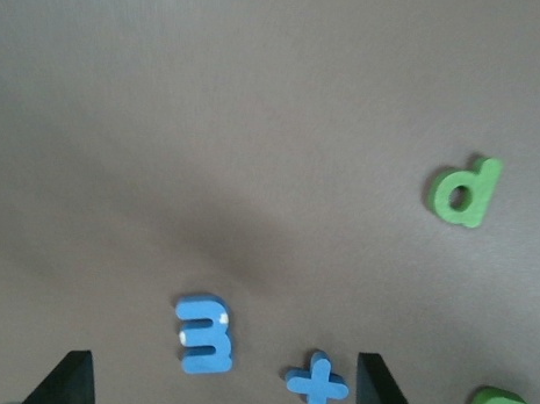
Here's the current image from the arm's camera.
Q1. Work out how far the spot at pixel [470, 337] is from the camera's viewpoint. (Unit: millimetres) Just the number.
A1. 221

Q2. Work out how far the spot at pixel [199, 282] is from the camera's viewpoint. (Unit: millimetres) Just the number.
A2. 213

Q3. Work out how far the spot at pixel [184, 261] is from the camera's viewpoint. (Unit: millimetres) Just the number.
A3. 211

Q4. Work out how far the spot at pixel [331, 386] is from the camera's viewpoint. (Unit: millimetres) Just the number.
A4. 217

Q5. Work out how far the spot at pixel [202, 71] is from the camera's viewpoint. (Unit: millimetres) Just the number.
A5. 197

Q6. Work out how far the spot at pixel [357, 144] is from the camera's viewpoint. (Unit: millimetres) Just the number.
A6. 204

